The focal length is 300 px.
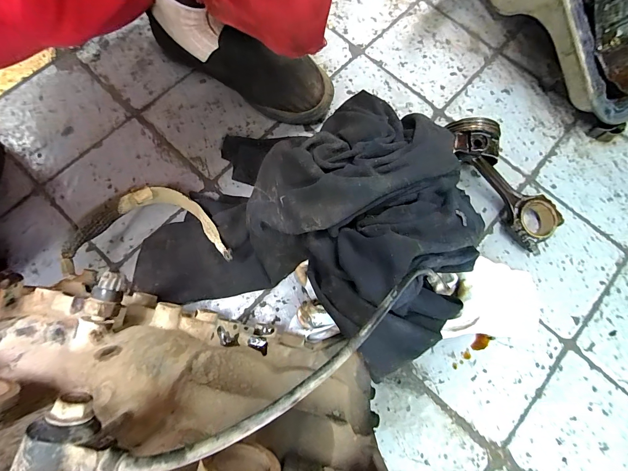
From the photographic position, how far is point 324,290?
0.295 meters

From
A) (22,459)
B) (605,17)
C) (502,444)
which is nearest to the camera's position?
(22,459)

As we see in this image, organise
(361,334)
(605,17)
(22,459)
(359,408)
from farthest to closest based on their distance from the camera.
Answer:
(605,17), (359,408), (361,334), (22,459)

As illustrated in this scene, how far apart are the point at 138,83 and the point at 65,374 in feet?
1.307

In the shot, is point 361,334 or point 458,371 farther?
point 458,371

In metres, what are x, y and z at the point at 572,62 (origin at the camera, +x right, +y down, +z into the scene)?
(0.350, -0.235, 0.412)

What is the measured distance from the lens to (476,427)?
1.105 ft

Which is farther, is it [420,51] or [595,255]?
[420,51]

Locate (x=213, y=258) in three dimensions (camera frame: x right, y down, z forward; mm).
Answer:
(-119, 27, 360)

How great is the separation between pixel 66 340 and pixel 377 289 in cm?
24.9

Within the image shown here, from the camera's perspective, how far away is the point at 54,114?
42.3 centimetres

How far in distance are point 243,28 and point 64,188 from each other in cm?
30.5

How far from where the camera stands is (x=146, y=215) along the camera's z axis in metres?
0.389

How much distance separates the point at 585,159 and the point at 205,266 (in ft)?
1.778

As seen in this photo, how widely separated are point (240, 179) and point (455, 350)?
337 mm

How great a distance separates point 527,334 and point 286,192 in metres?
0.332

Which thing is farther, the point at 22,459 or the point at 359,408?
the point at 359,408

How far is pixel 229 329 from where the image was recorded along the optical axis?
28.9 centimetres

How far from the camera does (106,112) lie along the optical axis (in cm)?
42.9

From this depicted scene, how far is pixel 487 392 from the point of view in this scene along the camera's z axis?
0.347 meters

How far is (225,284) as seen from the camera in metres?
0.359

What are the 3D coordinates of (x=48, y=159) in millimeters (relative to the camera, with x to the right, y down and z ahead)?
(-355, -102, 408)

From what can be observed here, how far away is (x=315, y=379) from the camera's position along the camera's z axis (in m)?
0.154
